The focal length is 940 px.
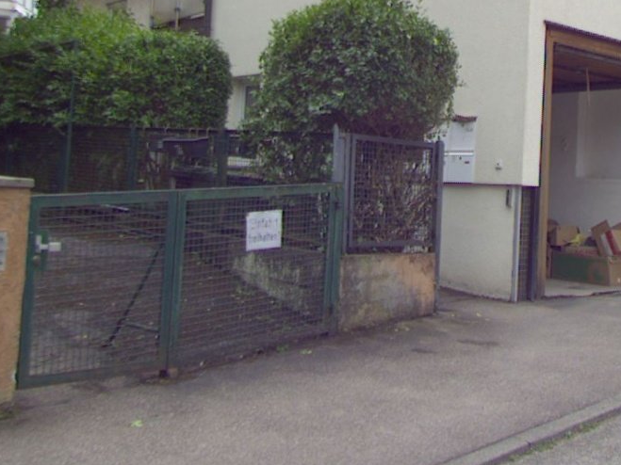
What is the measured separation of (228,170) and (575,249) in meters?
4.64

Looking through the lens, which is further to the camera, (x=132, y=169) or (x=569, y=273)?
(x=569, y=273)

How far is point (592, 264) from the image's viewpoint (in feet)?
36.0

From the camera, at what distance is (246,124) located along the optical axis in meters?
8.30

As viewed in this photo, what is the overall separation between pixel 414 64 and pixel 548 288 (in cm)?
334

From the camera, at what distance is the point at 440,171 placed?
9606 mm

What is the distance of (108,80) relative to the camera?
34.9 feet

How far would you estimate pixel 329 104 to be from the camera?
7.27 meters

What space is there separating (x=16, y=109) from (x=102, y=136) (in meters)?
1.62

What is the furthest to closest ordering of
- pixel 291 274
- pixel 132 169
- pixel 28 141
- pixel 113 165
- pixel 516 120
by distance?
1. pixel 28 141
2. pixel 113 165
3. pixel 132 169
4. pixel 516 120
5. pixel 291 274

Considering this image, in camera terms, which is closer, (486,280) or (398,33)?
(398,33)

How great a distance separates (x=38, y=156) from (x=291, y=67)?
17.6ft

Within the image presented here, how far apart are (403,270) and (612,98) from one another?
558 cm

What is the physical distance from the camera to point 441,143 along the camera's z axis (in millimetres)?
7991

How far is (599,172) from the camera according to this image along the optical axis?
39.2 ft

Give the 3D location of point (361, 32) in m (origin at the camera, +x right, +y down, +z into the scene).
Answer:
(0.40, -1.51, 7.24)

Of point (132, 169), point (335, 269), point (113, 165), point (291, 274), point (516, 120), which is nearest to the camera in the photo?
point (335, 269)

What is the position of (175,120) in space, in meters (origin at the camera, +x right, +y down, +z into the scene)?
(-1.50, -1.22, 10.55)

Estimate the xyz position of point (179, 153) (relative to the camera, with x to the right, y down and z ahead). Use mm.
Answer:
(-1238, -732, 9048)

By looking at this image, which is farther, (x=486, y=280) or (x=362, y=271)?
(x=486, y=280)

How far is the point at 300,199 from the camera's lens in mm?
6762

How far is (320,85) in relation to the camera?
24.4ft

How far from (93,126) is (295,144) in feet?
11.9
